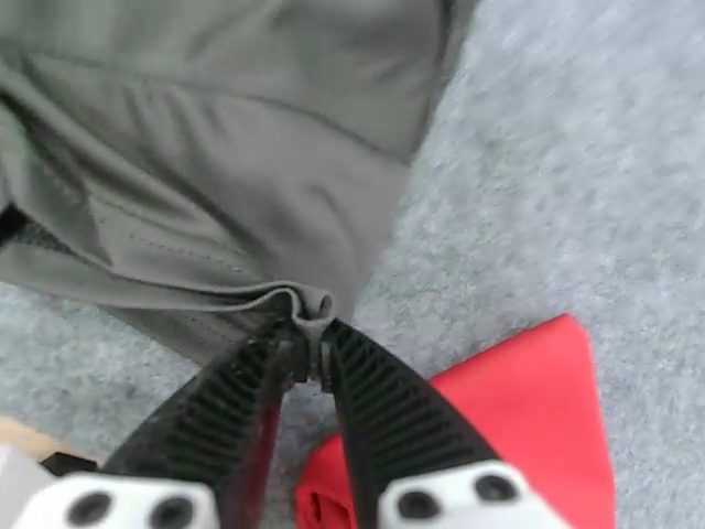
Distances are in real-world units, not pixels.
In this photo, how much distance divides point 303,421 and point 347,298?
0.052m

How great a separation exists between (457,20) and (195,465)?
0.560 ft

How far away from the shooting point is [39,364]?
0.155 m

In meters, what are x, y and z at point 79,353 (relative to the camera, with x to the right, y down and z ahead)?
(-0.084, 0.030, 0.159)

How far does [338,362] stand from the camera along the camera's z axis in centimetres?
11.6

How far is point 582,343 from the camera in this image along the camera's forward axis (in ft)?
0.718

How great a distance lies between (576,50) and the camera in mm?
206

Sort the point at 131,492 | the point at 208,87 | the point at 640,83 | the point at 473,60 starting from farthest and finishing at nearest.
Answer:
the point at 640,83 → the point at 473,60 → the point at 208,87 → the point at 131,492

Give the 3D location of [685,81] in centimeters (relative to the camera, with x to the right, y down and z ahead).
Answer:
(15.6, -8.1, 23.0)

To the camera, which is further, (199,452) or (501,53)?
(501,53)

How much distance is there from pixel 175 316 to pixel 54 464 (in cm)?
6.3

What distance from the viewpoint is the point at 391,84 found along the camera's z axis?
18.0 cm

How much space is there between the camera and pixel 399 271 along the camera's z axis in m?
0.197

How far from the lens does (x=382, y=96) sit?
7.04 inches

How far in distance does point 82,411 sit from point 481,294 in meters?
0.156

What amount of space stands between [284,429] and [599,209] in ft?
0.553

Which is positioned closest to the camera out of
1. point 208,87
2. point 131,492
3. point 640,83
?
point 131,492

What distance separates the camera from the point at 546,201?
21.7 centimetres

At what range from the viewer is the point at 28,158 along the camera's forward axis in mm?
136

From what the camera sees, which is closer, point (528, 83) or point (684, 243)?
point (528, 83)

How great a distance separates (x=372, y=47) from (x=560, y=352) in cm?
14.6

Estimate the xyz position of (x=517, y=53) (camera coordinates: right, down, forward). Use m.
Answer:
(0.067, -0.080, 0.196)
